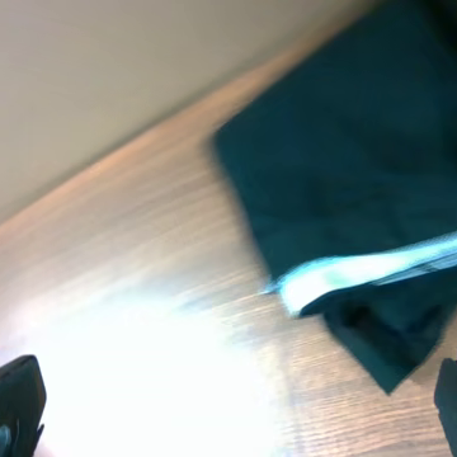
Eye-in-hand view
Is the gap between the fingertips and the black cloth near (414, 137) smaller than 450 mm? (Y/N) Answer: Y.
